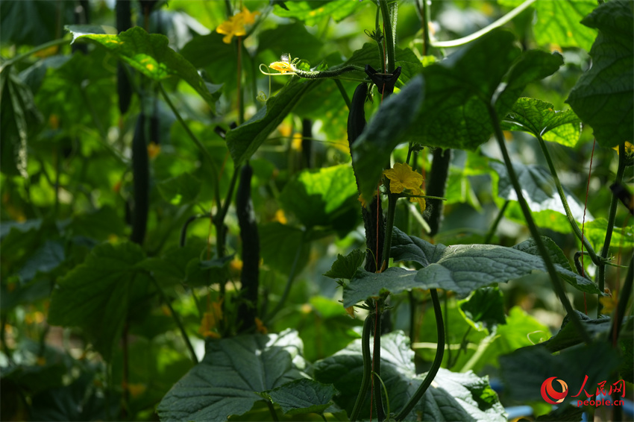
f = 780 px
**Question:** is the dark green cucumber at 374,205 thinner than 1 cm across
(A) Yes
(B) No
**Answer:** B

